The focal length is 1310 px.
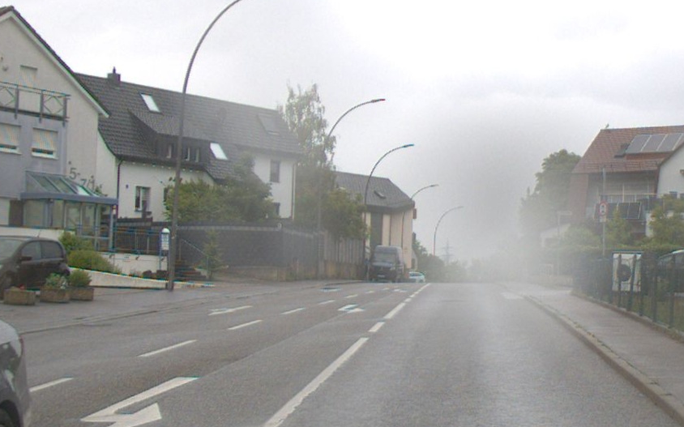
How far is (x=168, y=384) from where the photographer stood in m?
14.3

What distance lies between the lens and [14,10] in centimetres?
5766

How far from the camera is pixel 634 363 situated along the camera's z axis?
48.1 ft

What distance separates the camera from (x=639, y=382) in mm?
13504

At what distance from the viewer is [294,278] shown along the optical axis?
6525cm

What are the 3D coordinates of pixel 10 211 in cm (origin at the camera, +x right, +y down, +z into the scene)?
(-1342, -6, 5570)

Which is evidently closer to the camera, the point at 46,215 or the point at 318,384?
the point at 318,384

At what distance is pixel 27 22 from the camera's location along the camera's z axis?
190ft

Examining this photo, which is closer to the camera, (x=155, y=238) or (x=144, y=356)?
(x=144, y=356)

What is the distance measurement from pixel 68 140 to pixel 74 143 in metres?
2.28

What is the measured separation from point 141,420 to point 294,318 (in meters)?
15.3

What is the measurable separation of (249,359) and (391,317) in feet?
31.2

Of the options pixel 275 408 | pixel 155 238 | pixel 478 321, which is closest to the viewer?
pixel 275 408

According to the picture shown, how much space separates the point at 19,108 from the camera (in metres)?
56.0

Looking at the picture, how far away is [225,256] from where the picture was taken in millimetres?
64667

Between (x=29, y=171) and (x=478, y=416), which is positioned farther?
(x=29, y=171)

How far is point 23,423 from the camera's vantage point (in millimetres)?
7460

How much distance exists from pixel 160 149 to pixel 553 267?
990 inches

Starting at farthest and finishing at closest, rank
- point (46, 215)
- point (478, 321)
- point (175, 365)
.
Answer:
point (46, 215) → point (478, 321) → point (175, 365)

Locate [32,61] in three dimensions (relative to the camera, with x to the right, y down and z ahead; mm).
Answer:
(-13214, -6211, 58515)

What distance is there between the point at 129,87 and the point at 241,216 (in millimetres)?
19478

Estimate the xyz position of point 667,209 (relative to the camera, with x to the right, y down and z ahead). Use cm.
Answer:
(1941, -26, 7664)

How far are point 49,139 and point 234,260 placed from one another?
37.1 ft
